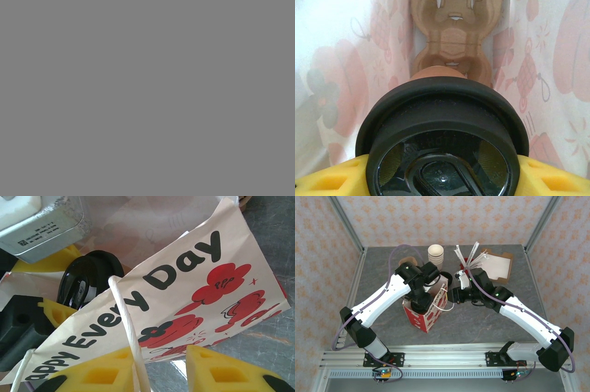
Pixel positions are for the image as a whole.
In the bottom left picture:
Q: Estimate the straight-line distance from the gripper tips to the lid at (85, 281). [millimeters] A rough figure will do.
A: 115 mm
